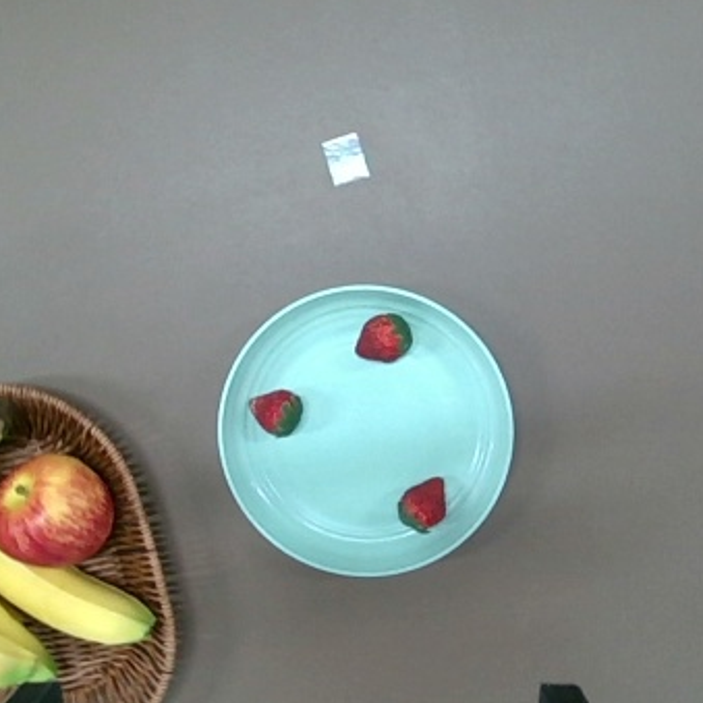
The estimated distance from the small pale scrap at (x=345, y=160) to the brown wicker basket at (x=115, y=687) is 16.0 inches.
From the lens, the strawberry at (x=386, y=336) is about 20.8 inches away.
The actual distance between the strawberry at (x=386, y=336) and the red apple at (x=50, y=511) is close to 9.5 inches.
